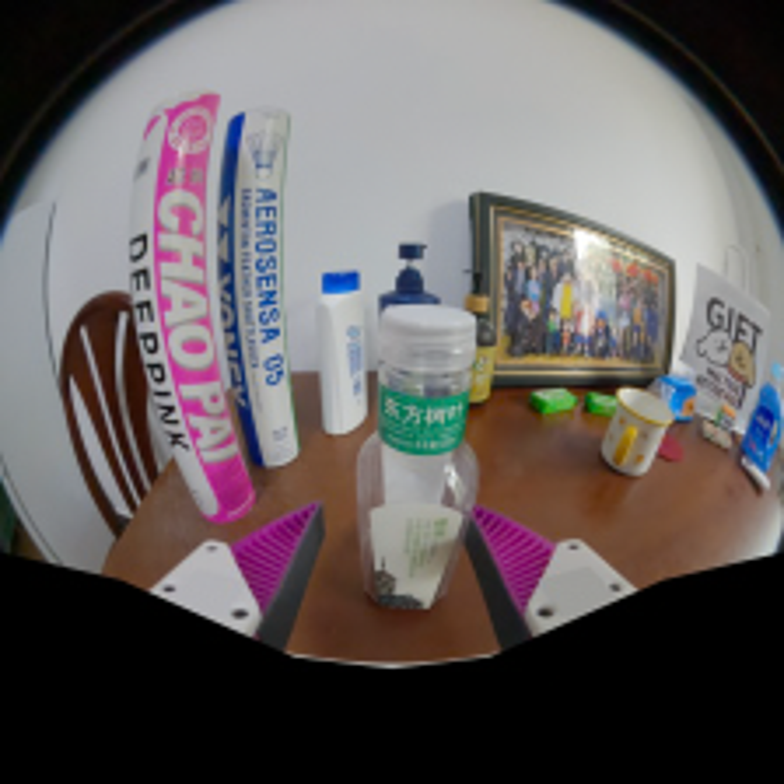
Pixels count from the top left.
how wide would u say the white bottle @ (344,355) is
In cm, please. Reply in plain English.
It measures about 5.1 cm.
Which of the dark bottle @ (411,271) and the cup @ (635,428) is at the greater distance from the camera? Reply in plain English.
The dark bottle.
Length of the white bottle @ (344,355) (longest side) (cm)? Reply in plain English.
It comes to about 19.4 cm.
